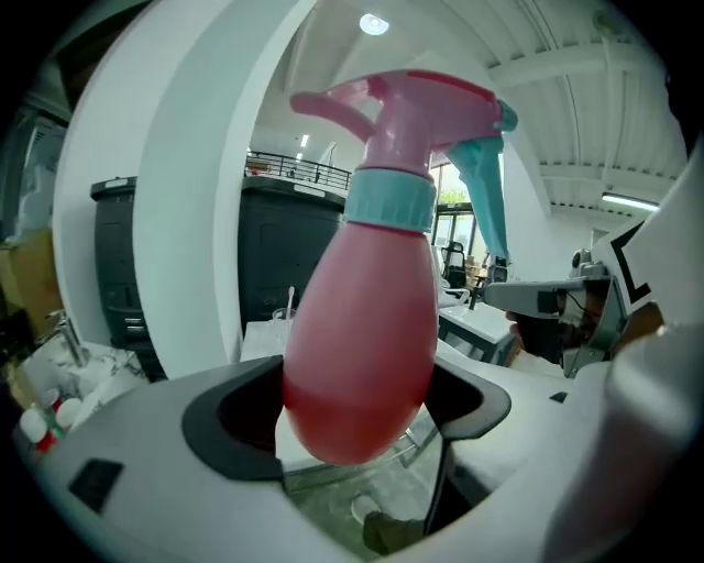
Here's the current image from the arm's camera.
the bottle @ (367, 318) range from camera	7 cm
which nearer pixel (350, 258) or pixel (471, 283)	Pixel (350, 258)
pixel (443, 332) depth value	102 cm
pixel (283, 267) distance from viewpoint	66 cm
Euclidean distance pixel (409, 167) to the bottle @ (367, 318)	7 cm
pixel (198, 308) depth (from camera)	30 cm
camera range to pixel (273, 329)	54 cm
